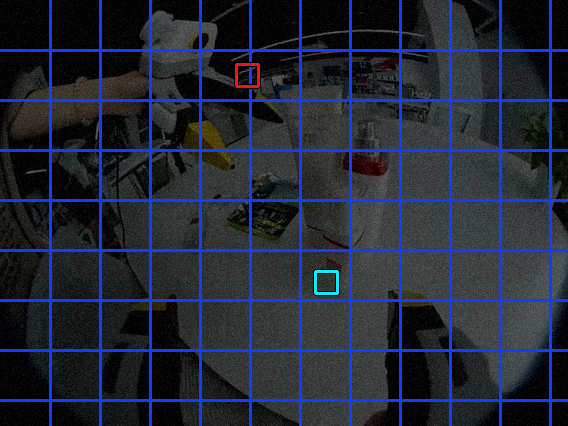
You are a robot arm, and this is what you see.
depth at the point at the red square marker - 433.7cm
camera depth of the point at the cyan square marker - 19.4cm
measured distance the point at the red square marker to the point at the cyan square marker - 591.2cm
